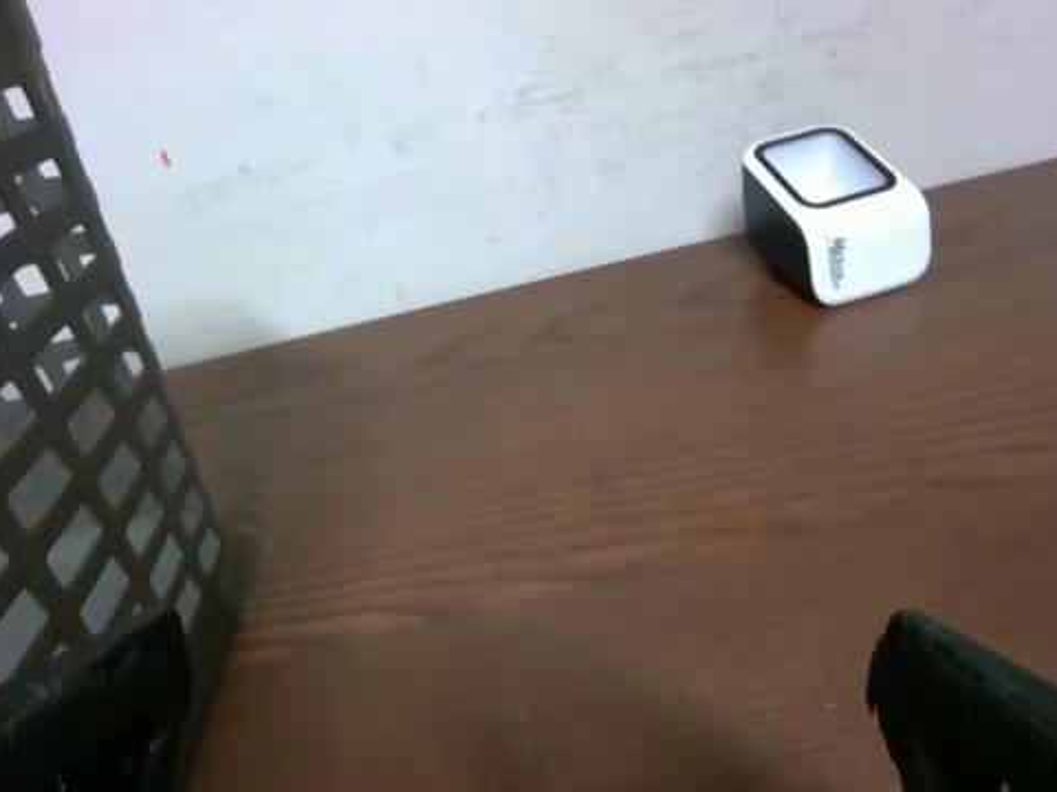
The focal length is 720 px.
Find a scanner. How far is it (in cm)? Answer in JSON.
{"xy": [835, 216], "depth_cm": 45.1}
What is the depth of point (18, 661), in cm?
18.6
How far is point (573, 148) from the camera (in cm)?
55.8
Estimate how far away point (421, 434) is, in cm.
44.7
